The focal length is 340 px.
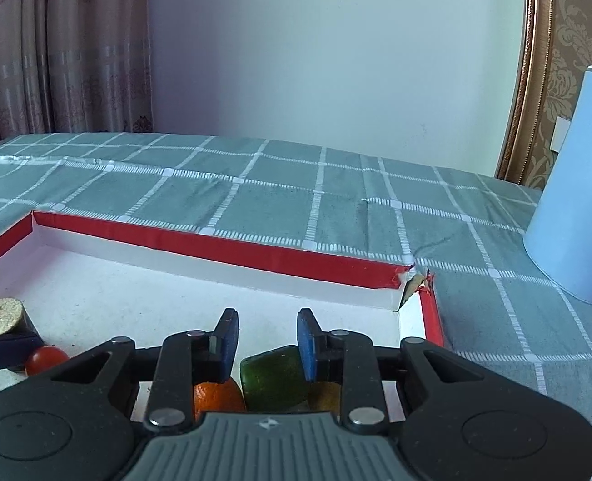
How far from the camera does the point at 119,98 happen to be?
3.500 ft

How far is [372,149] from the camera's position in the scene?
98.6 centimetres

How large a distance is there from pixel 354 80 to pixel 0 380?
1010 millimetres

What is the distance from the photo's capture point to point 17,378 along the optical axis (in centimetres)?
14.1

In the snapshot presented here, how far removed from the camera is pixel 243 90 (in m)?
1.039

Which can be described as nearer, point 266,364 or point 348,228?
point 266,364

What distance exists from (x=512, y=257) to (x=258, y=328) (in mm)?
283

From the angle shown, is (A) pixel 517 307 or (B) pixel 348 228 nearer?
(A) pixel 517 307

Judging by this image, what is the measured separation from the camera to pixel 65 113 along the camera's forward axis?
0.822 m

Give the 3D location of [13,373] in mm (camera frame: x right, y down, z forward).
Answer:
(-172, 84, 143)

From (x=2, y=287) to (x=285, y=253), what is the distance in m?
0.232

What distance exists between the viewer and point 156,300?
21.7cm

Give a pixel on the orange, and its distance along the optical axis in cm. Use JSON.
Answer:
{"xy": [218, 397], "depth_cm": 12.2}

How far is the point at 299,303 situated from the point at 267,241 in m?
0.084

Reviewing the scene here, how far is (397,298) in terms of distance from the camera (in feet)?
0.745

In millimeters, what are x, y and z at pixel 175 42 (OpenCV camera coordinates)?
(-425, -718, 1023)

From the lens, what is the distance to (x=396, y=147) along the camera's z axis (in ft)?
3.131

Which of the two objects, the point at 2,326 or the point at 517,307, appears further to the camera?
the point at 517,307
